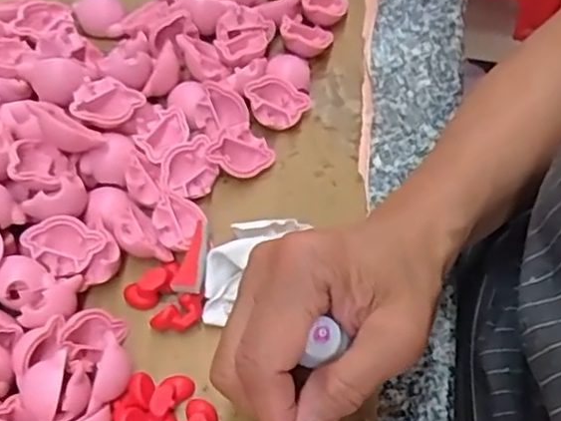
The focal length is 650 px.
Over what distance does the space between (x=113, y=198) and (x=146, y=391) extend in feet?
0.354

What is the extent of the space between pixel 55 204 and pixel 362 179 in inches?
6.33

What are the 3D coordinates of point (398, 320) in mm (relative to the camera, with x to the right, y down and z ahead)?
(45, 42, 239)

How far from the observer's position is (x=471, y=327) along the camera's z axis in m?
0.390

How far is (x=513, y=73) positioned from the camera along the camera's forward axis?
37.2 cm

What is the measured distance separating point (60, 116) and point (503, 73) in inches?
9.42

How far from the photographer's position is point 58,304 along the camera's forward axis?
312 millimetres

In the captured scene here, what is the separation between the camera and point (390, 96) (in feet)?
1.323

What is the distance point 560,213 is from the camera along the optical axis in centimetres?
25.5

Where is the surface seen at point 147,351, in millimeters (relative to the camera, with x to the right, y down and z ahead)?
(-65, 71, 322)

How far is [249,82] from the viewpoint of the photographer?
1.230 feet

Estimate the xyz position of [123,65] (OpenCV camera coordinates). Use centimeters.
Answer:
(-8.1, -7.3, 37.2)

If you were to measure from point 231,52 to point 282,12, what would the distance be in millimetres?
42

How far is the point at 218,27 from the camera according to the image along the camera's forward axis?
1.322 ft

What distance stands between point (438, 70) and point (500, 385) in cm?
19.6

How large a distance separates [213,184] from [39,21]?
145mm

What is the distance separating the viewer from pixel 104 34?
1.390ft

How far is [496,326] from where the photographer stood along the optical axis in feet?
1.162
